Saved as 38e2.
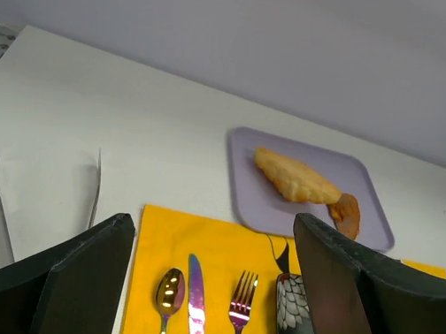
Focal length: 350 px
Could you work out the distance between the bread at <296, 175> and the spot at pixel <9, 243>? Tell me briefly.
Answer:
Roughly 0.400 metres in a straight line.
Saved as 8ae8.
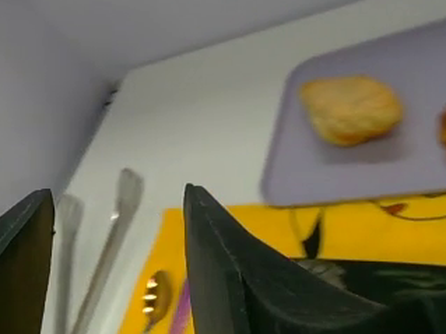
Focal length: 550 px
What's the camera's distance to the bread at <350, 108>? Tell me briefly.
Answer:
About 0.550 metres from the camera.
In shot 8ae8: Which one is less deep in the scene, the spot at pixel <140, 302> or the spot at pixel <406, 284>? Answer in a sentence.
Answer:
The spot at pixel <406, 284> is closest.
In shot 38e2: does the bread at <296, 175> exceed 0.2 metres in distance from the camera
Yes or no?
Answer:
Yes.
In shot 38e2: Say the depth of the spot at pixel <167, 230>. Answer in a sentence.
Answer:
That's 0.456 metres.
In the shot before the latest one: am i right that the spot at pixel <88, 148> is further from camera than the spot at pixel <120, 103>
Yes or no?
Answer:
No.
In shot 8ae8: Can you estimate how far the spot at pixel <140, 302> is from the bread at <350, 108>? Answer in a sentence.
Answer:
I'd say 0.308 metres.
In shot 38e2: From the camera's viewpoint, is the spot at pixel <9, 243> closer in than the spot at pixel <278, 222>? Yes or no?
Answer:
Yes.
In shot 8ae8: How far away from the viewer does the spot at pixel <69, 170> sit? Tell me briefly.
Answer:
Around 0.971 metres.
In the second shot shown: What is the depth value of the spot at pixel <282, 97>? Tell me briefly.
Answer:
Roughly 0.710 metres from the viewpoint.
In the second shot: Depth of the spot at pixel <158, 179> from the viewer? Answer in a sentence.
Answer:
Its depth is about 0.753 metres.
